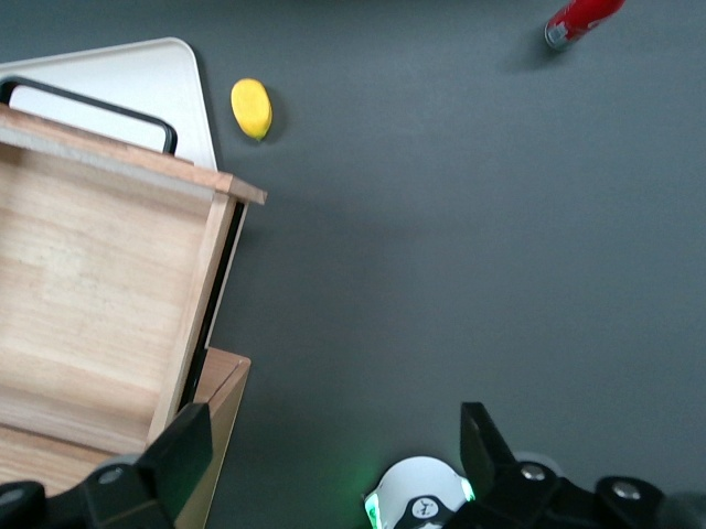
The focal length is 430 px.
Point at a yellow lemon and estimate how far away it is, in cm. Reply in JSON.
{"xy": [250, 105], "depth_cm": 60.4}
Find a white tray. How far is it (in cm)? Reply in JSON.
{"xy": [150, 77], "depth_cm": 63.2}
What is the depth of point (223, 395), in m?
0.547
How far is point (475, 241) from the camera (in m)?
0.678
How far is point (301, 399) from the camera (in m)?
0.701
